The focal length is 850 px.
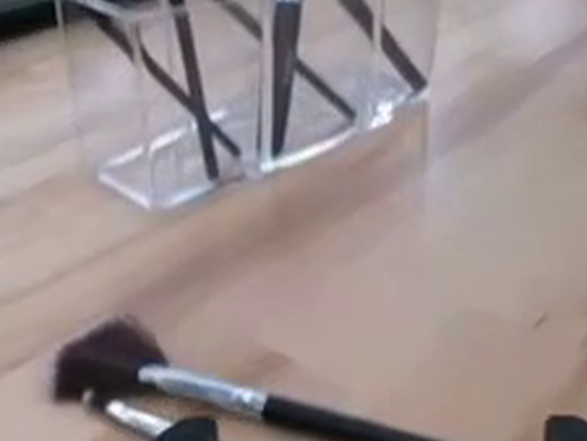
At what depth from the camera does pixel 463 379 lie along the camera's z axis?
0.261 metres

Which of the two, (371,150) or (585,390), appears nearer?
(585,390)

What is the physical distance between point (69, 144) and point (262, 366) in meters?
0.182

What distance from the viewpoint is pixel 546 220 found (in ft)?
1.134

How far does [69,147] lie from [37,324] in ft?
0.439

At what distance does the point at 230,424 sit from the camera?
24.2 cm

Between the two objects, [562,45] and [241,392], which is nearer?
[241,392]

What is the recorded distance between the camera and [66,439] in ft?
0.775

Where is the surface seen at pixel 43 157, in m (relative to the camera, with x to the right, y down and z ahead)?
(-0.113, -0.027, 0.387)

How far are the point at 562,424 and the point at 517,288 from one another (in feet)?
0.684

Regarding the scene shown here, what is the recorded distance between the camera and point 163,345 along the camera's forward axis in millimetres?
274

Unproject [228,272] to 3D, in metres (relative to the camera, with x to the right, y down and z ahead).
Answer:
(-0.024, 0.020, 0.310)

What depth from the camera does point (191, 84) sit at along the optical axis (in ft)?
1.130

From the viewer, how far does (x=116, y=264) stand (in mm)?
313

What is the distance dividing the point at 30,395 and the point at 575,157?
0.268 m

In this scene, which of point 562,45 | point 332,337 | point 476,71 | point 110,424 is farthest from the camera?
point 562,45

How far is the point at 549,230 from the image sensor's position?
0.339m
